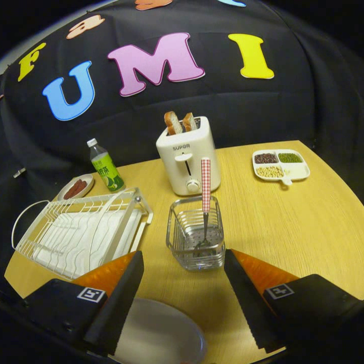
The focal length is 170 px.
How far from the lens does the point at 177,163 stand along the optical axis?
0.350 meters

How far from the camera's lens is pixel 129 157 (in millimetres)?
733

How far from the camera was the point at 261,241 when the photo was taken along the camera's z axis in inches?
9.60

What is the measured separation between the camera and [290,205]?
0.291 metres

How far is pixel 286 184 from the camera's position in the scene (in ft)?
1.062

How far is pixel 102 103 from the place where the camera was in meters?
0.576

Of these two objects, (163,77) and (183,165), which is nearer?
(183,165)

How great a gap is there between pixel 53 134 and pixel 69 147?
0.463ft

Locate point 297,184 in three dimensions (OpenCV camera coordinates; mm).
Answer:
(283, 3, 334)

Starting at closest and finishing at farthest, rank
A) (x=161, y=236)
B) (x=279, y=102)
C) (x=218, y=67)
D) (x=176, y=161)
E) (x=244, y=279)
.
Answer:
(x=244, y=279), (x=161, y=236), (x=176, y=161), (x=218, y=67), (x=279, y=102)

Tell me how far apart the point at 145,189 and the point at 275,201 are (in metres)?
0.357

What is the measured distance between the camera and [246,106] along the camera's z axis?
58.1 cm

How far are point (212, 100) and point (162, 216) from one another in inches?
20.86

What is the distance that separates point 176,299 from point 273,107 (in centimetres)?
80.5

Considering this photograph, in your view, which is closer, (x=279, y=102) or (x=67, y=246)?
(x=67, y=246)

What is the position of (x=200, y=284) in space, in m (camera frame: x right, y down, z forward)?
(0.027, 0.180, 0.206)

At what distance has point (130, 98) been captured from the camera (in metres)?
0.569

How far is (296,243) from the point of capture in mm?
212

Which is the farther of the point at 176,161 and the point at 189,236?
the point at 176,161

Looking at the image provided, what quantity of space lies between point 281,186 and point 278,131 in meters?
0.457

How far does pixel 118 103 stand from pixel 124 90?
0.067m

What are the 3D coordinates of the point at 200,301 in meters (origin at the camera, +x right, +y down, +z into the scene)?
(0.025, 0.199, 0.178)

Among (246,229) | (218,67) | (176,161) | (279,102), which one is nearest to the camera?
(246,229)
